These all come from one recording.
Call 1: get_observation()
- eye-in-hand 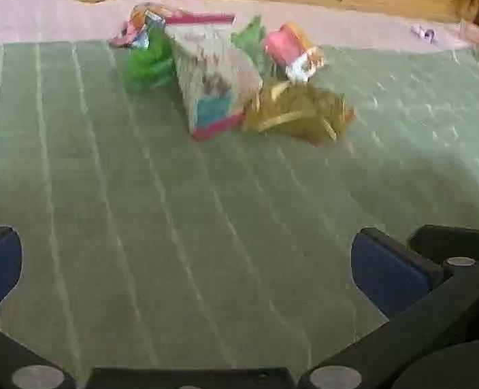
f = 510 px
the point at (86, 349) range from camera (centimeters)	19.3
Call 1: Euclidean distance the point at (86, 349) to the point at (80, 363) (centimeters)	0.7
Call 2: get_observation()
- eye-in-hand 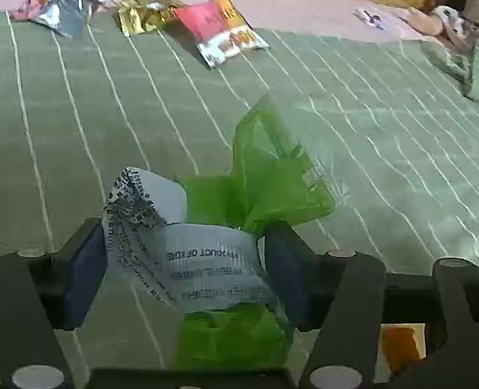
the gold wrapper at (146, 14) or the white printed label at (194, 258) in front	white printed label
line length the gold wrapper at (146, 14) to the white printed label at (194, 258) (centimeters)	29.5
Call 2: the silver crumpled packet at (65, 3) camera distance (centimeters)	32.2
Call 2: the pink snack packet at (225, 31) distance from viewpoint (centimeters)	37.5
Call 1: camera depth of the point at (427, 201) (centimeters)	32.5
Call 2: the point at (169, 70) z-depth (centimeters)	35.1
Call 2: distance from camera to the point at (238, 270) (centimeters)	13.4
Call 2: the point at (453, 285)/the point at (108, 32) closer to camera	point at (453, 285)
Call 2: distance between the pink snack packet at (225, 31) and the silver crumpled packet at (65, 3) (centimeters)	12.1
